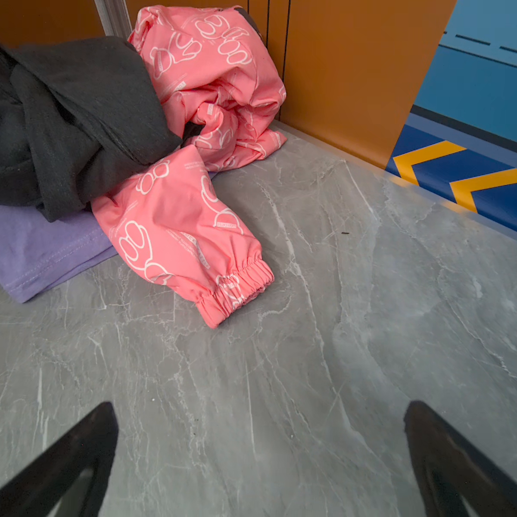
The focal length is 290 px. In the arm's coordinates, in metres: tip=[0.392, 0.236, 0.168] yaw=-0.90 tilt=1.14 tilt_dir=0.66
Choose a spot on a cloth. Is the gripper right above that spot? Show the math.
Cloth: pixel (177, 235)
Going straight down, the gripper lands at: (252, 460)
Gap right in the image ≈ -0.072 m
Gap up in the image ≈ 0.158 m
Image right, in the arm's axes = (cos(yaw), sin(yaw)) = (cos(-0.90), sin(-0.90)) = (0.622, -0.783)
Image up, in the arm's axes = (-sin(yaw), cos(yaw)) = (0.783, 0.622)
Move = gap right × image right + gap up × image up = -0.072 × (0.622, -0.783) + 0.158 × (0.783, 0.622) = (0.079, 0.155) m
Goal = tip + move = (0.392, 0.236) + (0.079, 0.155) = (0.471, 0.391) m
Length of the move = √(0.079² + 0.155²) = 0.174 m
Lined up (within 0.02 m)? 0.174 ≥ 0.02, so no
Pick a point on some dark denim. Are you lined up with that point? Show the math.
Dark denim: pixel (27, 126)
Going straight down, the gripper lands at: (252, 460)
Gap right in the image ≈ -0.203 m
Gap up in the image ≈ 0.224 m
Image right, in the arm's axes = (cos(yaw), sin(yaw)) = (cos(-0.90), sin(-0.90)) = (0.622, -0.783)
Image up, in the arm's axes = (-sin(yaw), cos(yaw)) = (0.783, 0.622)
Move = gap right × image right + gap up × image up = -0.203 × (0.622, -0.783) + 0.224 × (0.783, 0.622) = (0.049, 0.298) m
Goal = tip + move = (0.392, 0.236) + (0.049, 0.298) = (0.441, 0.534) m
Length of the move = √(0.049² + 0.298²) = 0.302 m
Lined up (within 0.02 m)? 0.302 ≥ 0.02, so no
